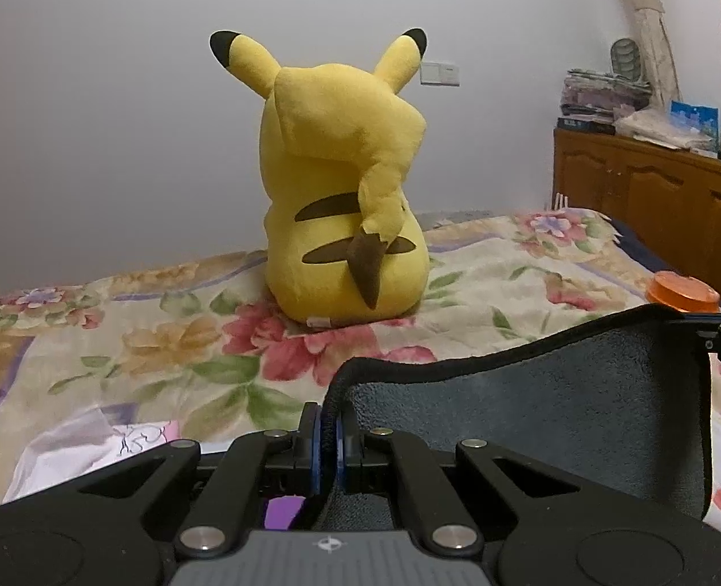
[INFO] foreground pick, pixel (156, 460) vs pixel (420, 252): Pixel (156, 460).
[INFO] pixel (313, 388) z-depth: 45.8 centimetres.
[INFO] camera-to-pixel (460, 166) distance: 167.3 centimetres.
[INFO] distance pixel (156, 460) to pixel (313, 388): 38.3 centimetres.
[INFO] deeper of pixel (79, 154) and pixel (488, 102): Pixel (488, 102).
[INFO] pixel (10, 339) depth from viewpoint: 48.5 centimetres.
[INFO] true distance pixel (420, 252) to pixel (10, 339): 63.8 centimetres.
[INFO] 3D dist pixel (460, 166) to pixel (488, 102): 30.6 centimetres.
